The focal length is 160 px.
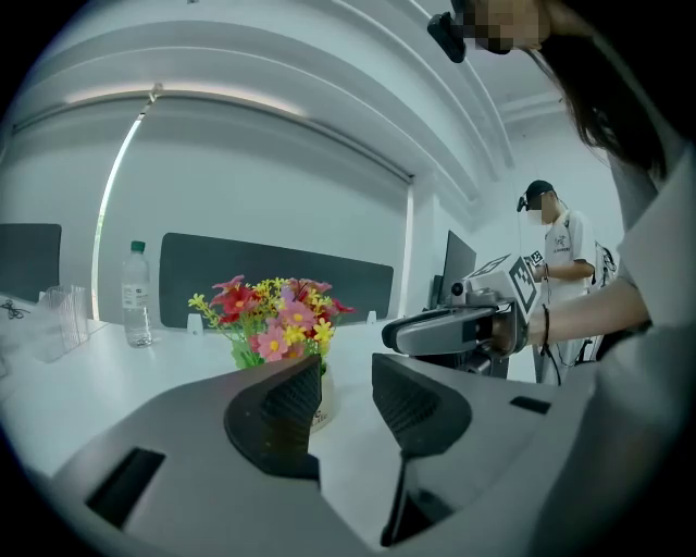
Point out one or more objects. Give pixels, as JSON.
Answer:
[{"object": "seemingly cream pot", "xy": [323, 400]}]

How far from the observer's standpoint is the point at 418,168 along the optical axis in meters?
1.017

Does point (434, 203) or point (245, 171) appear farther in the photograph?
point (434, 203)

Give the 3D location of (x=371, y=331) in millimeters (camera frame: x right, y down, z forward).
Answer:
(84, 202, 590)

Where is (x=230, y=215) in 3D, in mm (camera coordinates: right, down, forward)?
(-465, -241, 539)

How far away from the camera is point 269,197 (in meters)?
0.616

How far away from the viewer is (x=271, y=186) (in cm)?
61.5

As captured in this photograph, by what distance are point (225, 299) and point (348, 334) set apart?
0.449 m

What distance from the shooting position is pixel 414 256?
1.083m

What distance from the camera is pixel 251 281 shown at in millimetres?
391

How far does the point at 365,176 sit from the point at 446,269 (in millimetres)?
694

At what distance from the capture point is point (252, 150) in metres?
0.549

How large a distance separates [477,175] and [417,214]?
114.6cm

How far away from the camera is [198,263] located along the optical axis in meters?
0.312

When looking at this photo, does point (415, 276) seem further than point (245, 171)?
Yes

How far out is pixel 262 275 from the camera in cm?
40.6

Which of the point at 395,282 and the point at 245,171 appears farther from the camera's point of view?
the point at 395,282

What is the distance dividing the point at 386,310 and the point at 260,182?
30.80 inches
